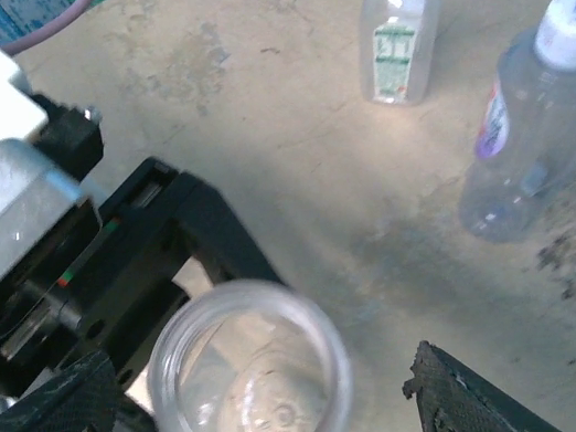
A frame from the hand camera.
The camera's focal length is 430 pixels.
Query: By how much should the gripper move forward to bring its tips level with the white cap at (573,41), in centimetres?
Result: Around 12.2 cm.
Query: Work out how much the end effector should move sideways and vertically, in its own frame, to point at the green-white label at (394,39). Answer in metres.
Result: 0.100 m right, 0.045 m up.
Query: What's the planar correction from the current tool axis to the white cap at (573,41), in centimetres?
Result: 12.6 cm right, 5.8 cm up.
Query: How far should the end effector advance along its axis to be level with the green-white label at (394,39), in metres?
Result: Around 0.294 m.
